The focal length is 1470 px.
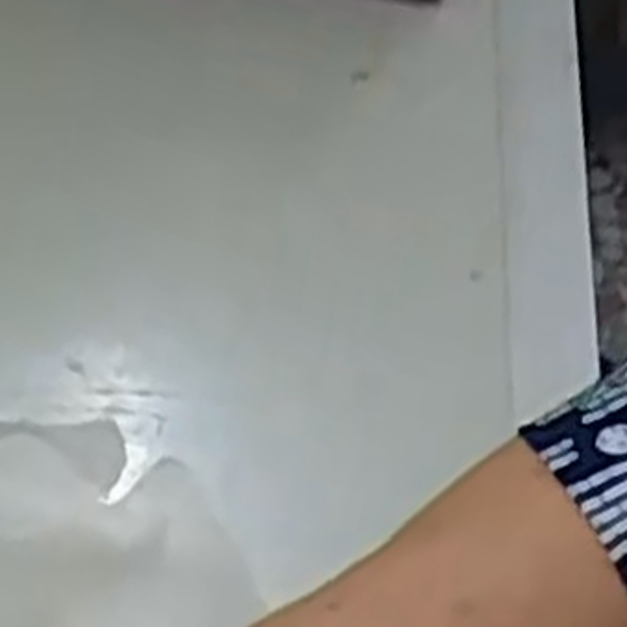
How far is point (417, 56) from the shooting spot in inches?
19.04

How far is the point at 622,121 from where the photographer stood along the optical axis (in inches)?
47.43

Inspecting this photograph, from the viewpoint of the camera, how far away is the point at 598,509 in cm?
32.4

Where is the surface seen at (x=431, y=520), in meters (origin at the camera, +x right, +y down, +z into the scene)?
(0.026, 0.046, 0.328)

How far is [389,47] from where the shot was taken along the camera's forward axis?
0.48 meters

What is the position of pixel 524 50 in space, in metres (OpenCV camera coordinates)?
(0.067, -0.083, 0.472)

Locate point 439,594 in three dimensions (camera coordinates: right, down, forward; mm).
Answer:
(27, 61, 317)

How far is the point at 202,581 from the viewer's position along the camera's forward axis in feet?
1.32

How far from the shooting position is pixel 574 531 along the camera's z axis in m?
0.32

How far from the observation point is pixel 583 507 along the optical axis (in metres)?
0.33

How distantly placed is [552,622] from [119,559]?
13.4cm

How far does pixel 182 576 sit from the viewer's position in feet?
1.32

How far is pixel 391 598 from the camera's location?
31.5 centimetres
